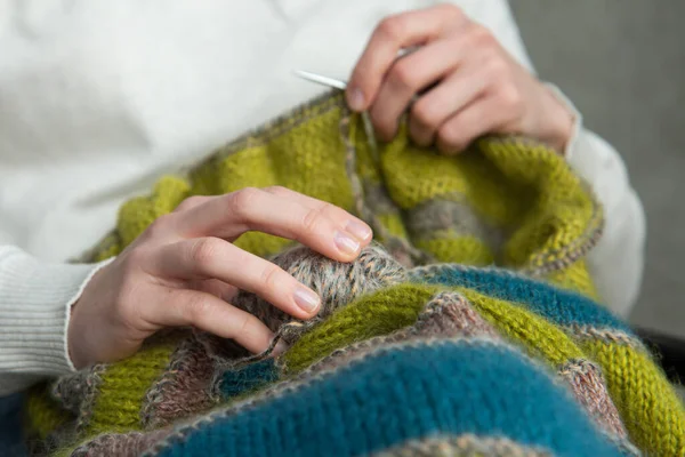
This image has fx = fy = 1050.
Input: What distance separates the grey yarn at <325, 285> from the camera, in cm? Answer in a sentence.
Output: In camera coordinates, the grey yarn at <325, 285> has a depth of 55.9 cm.
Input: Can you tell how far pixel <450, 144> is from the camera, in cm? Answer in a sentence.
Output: The camera sees pixel <450, 144> at a depth of 71.2 cm.
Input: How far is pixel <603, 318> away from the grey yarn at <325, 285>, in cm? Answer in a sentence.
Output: The straight-line distance between pixel <603, 318> and the grey yarn at <325, 285> is 15.1 cm.
